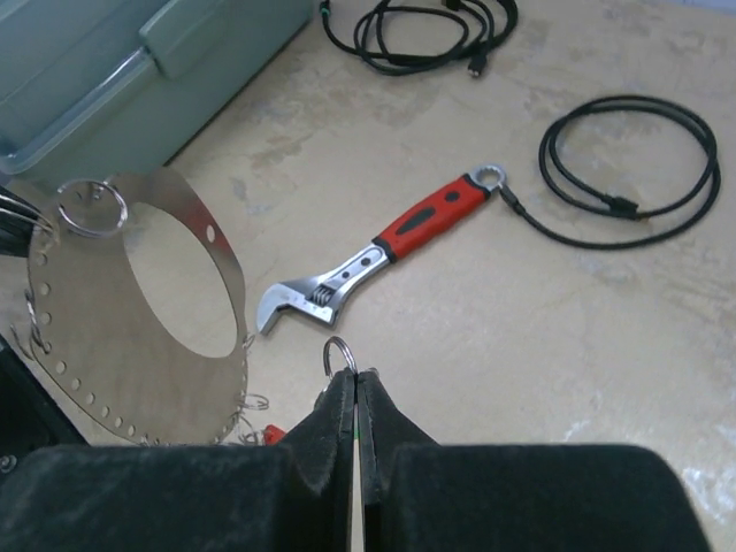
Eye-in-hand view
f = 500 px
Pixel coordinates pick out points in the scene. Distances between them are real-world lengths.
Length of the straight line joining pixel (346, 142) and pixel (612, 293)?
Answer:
29.7 cm
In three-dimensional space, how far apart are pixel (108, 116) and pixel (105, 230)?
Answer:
35.3 cm
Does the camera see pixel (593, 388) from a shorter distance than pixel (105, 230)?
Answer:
No
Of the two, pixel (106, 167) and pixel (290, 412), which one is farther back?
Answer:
Pixel (106, 167)
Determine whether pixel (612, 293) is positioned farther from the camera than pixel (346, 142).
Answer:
No
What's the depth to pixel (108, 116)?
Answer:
47.0 cm
